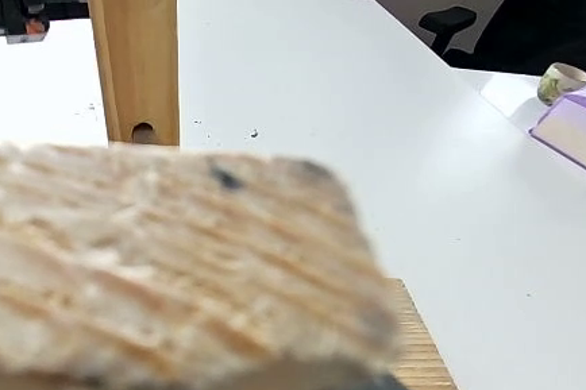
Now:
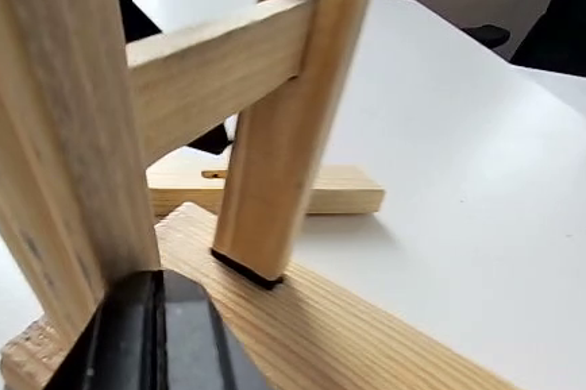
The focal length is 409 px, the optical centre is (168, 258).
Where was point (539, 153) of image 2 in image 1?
[456, 162]
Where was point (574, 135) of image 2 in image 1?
[494, 140]
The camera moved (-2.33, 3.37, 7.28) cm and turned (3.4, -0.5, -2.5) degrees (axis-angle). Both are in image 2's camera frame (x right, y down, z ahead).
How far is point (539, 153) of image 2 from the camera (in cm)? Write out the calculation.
Match in image 1: (456, 162)
Lens distortion: small
With the camera's turn undone = (456, 162) rotated by (-3.4, 0.5, 2.5) degrees = (461, 199)
Shift in x = 461 − 539 = -78 px
Pixels from centre = 461 − 168 = 293 px
Depth = (focal length × move right − pixels from centre × move ahead) ÷ shift = (409 × (-2.33) − 293 × 7.28) ÷ (-78) = (-952.97 − 2133.04) ÷ (-78) = -3086.01 ÷ (-78) = 39.6 cm
